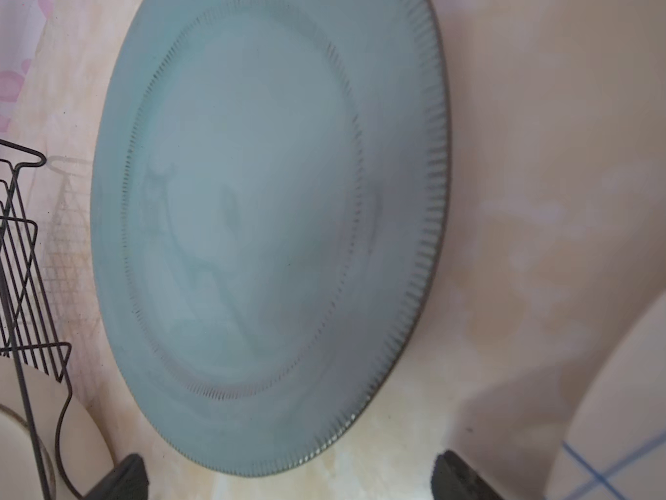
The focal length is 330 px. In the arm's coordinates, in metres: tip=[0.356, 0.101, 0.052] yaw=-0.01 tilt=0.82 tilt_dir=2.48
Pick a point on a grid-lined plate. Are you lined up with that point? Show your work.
Grid-lined plate: pixel (652, 488)
Spot straight below the gripper: (322, 447)
Error right in the picture ≈ 0.077 m
Error up in the picture ≈ 0.008 m (measured parallel to the ground, though from here the point appears below the landing spot)
Picture right, in the arm's axes = (cos(yaw), sin(yaw)) = (cos(-0.01), sin(-0.01)) = (1.000, -0.010)
Picture up, in the arm's axes = (-sin(yaw), cos(yaw)) = (0.010, 1.000)
Move = error right · picture right + error up · picture up = 0.077 · (1.000, -0.010) + 0.008 · (0.010, 1.000) = (0.077, 0.007) m
Target = tip + move = (0.356, 0.101) + (0.077, 0.007) = (0.433, 0.108) m
Distance to move = √(0.077² + 0.007²) = 0.077 m
Lined up (within 0.02 m)? 0.077 ≥ 0.02, so no
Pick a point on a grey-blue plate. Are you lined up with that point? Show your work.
Grey-blue plate: pixel (271, 189)
Spot straight below the gripper: (322, 447)
Error right in the picture ≈ -0.033 m
Error up in the picture ≈ 0.088 m
Picture right, in the arm's axes = (cos(yaw), sin(yaw)) = (cos(-0.01), sin(-0.01)) = (1.000, -0.010)
Picture up, in the arm's axes = (-sin(yaw), cos(yaw)) = (0.010, 1.000)
Move = error right · picture right + error up · picture up = -0.033 · (1.000, -0.010) + 0.088 · (0.010, 1.000) = (-0.032, 0.088) m
Target = tip + move = (0.356, 0.101) + (-0.032, 0.088) = (0.324, 0.189) m
Distance to move = √((-0.032)² + 0.088²) = 0.094 m
Lined up (within 0.02 m)? 0.094 ≥ 0.02, so no
